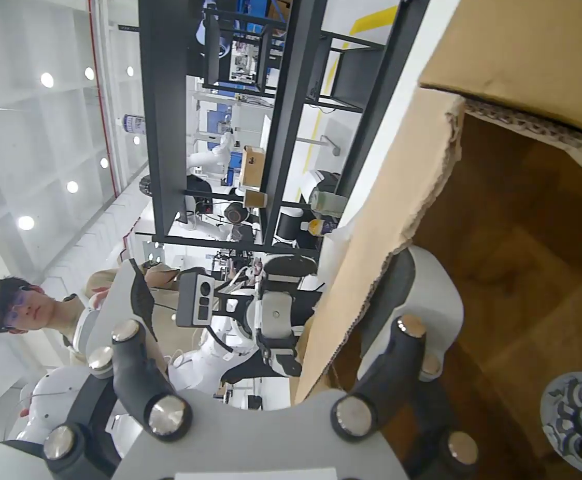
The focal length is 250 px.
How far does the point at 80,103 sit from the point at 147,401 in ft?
18.540

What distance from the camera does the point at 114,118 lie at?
4.105 meters

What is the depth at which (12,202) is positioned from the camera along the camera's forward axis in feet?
9.465

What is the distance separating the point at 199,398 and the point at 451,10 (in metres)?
0.517

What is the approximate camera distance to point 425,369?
7.8 cm

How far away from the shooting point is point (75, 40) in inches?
133.72

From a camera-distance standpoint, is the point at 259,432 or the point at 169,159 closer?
the point at 259,432

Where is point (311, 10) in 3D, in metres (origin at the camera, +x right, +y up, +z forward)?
(0.039, 0.429, 0.434)

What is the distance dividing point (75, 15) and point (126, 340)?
5.957 meters

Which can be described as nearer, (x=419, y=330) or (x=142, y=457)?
(x=142, y=457)

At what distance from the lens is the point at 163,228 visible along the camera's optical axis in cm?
64.2

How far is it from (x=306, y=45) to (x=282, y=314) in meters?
0.491

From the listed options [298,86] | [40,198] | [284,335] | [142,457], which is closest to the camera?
[142,457]

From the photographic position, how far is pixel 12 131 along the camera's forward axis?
2830mm

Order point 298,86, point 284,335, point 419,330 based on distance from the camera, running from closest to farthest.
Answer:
point 419,330
point 284,335
point 298,86

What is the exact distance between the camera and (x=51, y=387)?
1.251ft

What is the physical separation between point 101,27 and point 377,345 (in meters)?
5.836

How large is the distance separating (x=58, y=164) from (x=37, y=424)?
4.855 metres

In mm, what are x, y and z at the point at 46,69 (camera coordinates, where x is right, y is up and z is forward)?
(-3689, 2573, 3149)

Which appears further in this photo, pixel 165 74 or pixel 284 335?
pixel 165 74

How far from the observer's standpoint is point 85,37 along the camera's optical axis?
3566mm

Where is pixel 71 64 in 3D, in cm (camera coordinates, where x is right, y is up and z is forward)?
(-355.5, 283.7, 344.4)

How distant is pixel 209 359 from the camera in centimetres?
50.9
